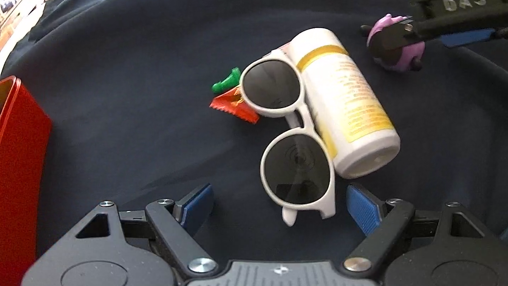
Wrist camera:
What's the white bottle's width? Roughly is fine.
4 cm

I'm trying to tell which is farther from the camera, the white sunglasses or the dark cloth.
the dark cloth

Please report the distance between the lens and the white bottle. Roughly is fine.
15 cm

